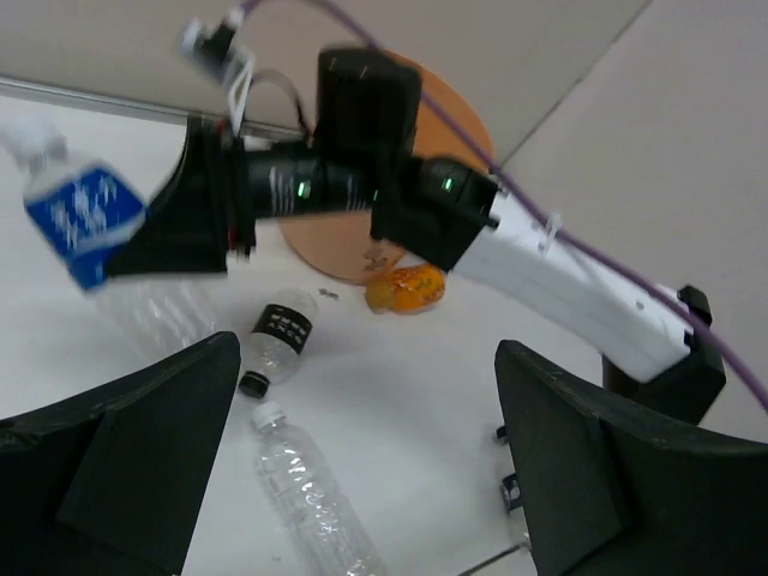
distance from fingertips to the white cap at (x=268, y=413)	37.6 cm.
lateral gap to the blue-labelled bottle at (x=81, y=204)	19.5 cm to the left.
the black label at (x=281, y=323) left/right of gripper	Left.
